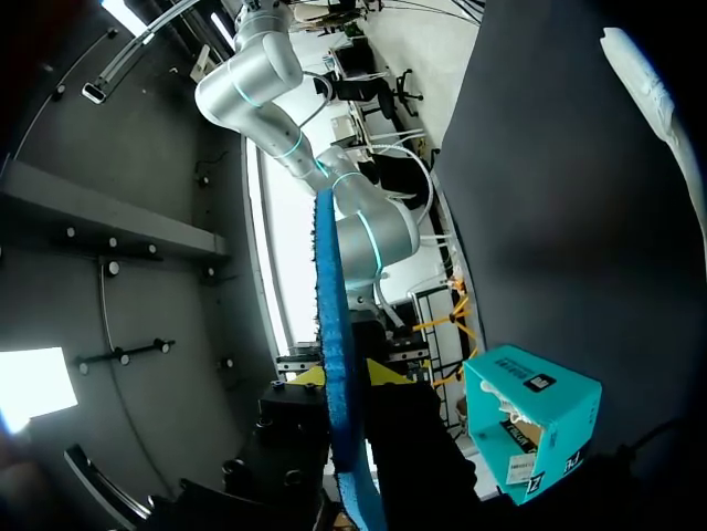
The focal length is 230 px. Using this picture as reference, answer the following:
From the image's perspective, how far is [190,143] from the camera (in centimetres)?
264.6

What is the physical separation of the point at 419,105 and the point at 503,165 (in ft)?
8.756

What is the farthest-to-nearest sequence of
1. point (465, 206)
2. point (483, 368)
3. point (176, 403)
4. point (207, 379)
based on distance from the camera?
point (207, 379) → point (176, 403) → point (465, 206) → point (483, 368)

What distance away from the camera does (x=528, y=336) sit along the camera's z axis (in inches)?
17.42

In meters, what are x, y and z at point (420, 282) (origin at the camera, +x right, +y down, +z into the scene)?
(0.938, 0.154, 3.073)

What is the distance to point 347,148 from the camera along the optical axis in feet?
9.371

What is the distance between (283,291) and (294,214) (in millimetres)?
1177

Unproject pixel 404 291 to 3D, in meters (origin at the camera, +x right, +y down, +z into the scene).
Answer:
(0.721, 0.271, 3.077)

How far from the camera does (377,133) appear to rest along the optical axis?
3300 millimetres

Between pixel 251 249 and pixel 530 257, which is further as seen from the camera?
pixel 251 249

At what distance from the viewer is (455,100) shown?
149.6cm

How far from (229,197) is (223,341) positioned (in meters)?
2.147

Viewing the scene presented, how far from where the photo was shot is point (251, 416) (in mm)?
2744

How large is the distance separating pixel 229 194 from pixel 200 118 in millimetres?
1737

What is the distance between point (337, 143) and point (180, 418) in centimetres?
377.8

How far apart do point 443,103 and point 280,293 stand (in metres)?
3.228

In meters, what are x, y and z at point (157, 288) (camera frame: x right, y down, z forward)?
(-2.067, 0.180, 1.851)

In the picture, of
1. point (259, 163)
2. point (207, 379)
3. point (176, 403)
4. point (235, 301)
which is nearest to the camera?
point (176, 403)

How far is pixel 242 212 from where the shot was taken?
10.228ft

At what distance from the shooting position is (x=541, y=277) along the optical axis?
14.45 inches

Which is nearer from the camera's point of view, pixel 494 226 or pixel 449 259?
pixel 494 226

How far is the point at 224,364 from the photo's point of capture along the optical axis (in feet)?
8.625

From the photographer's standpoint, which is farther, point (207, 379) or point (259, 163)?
point (259, 163)
